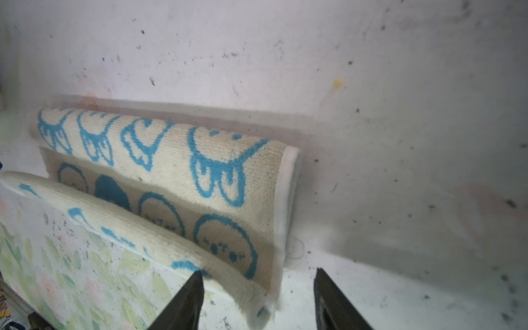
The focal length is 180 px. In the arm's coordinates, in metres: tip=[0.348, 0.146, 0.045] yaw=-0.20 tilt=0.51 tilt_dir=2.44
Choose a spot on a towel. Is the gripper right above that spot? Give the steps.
Towel: at (206, 183)
Where the gripper would land: (268, 262)
Offset right in the picture ≈ -0.036 m
Offset up in the picture ≈ 0.041 m
Picture right, in the arm's axes = (cos(yaw), sin(yaw)) = (cos(-0.20), sin(-0.20)) = (0.980, -0.199)
Picture up, in the arm's axes = (-sin(yaw), cos(yaw)) = (0.199, 0.980)
Move = offset right × picture right + offset up × picture up = -0.036 × (0.980, -0.199) + 0.041 × (0.199, 0.980) = (-0.027, 0.047) m
New position = tip + move = (0.348, 0.146) + (-0.027, 0.047) = (0.321, 0.193) m
Distance to move = √((-0.027)² + 0.047²) = 0.054 m
Lined up (within 0.02 m)? 0.054 ≥ 0.02, so no
